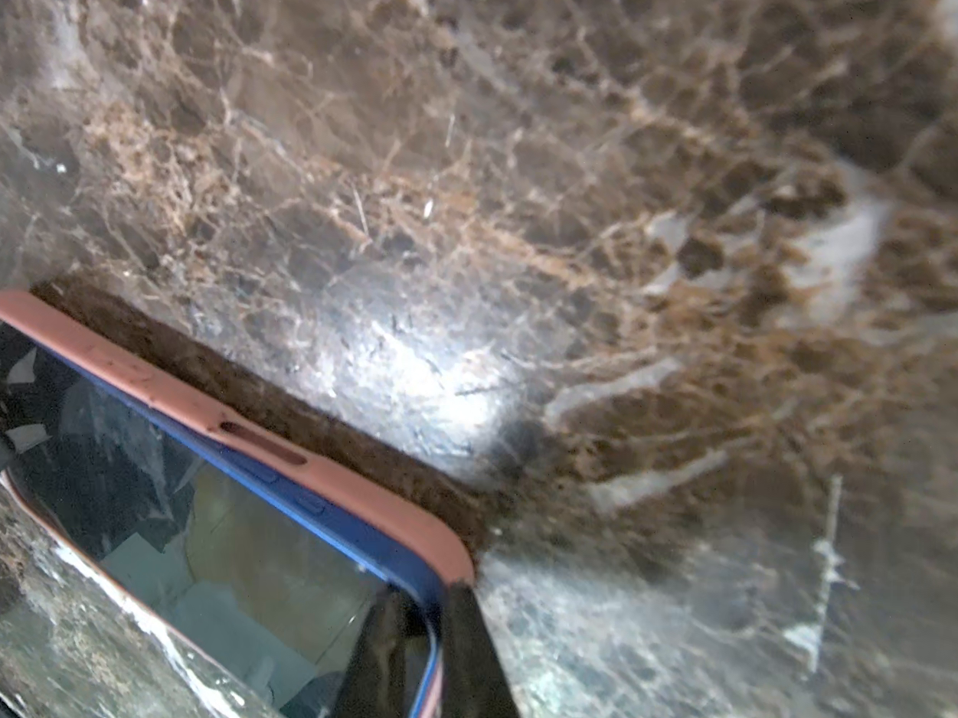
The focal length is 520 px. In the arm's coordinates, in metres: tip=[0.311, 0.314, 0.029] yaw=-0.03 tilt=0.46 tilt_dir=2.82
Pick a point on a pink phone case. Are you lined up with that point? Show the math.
Pink phone case: at (136, 377)
Going straight down, the gripper lands at: (440, 577)
Gap right in the picture ≈ -0.075 m
Gap up in the picture ≈ 0.028 m
Picture right, in the arm's axes = (cos(yaw), sin(yaw)) = (cos(-0.03), sin(-0.03)) = (1.000, -0.030)
Picture up, in the arm's axes = (-sin(yaw), cos(yaw)) = (0.030, 1.000)
Move = gap right × picture right + gap up × picture up = -0.075 × (1.000, -0.030) + 0.028 × (0.030, 1.000) = (-0.074, 0.030) m
Goal = tip + move = (0.311, 0.314) + (-0.074, 0.030) = (0.237, 0.344) m
Distance to move = √((-0.074)² + 0.030²) = 0.080 m
Lined up (within 0.02 m)? 0.080 ≥ 0.02, so no
